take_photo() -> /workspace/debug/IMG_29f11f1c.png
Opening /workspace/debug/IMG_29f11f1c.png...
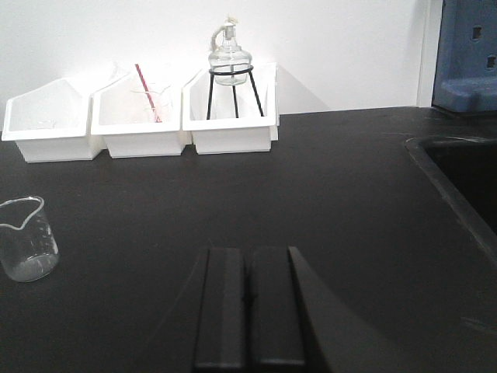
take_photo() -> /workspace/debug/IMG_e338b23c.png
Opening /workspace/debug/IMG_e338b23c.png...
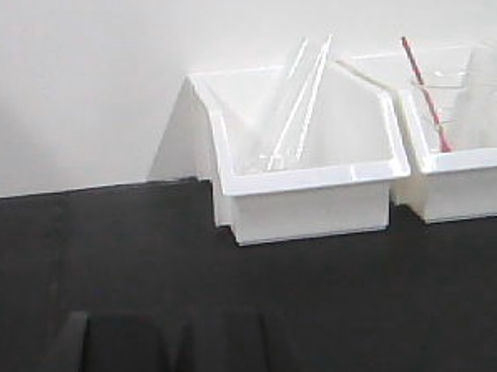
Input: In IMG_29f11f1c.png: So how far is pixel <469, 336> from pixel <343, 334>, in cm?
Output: 29.3
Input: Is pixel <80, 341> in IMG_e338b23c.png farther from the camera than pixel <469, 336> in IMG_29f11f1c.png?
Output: No.
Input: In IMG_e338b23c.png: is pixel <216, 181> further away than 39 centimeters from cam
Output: Yes.
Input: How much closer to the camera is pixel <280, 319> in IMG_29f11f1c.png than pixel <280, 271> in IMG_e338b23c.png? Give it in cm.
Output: 55.9
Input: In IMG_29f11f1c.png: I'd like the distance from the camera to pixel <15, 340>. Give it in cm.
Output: 33.9
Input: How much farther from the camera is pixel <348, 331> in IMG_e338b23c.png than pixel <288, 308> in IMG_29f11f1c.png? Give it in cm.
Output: 46.4
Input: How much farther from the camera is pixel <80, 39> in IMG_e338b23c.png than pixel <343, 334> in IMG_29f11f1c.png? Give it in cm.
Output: 74.9
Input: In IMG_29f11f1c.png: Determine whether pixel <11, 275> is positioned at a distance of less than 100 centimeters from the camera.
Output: Yes.
